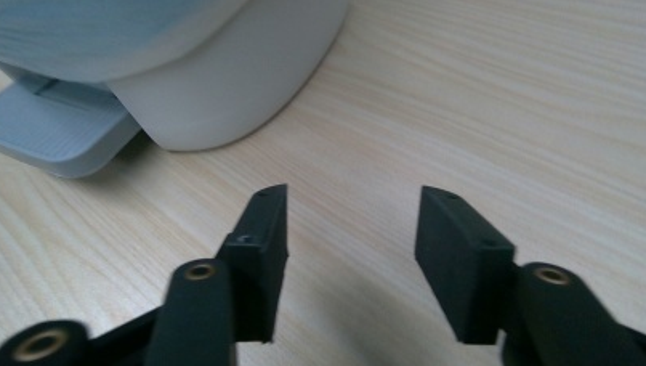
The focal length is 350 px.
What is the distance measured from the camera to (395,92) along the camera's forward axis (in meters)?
0.18

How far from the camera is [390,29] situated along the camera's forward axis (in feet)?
0.69

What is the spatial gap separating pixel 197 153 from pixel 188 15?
0.247ft

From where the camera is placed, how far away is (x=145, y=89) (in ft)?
0.41

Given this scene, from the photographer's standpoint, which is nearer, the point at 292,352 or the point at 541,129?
the point at 292,352

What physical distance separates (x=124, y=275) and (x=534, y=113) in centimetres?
19.6

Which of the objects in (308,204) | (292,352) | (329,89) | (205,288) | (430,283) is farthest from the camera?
(329,89)

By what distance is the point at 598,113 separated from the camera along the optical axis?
0.17 meters

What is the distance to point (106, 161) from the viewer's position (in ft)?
0.46

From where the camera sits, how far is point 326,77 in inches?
7.48

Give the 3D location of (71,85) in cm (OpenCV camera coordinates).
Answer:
(-11.3, -4.4, 15.4)

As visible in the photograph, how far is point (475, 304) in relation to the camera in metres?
0.07

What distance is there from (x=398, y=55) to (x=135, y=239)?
16.3cm

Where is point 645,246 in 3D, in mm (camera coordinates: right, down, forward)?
(120, 24, 130)

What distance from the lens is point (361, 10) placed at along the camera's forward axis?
222 millimetres

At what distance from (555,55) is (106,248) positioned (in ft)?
0.79

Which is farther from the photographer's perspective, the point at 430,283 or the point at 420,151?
the point at 420,151

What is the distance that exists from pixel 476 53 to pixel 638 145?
8.6 centimetres

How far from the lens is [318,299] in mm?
127

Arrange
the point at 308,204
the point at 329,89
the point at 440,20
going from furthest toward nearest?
the point at 440,20 > the point at 329,89 > the point at 308,204

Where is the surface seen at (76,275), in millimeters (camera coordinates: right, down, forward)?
(-99, 37, 137)

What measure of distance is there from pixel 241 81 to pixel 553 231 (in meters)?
0.14

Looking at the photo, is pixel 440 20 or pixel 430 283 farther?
pixel 440 20
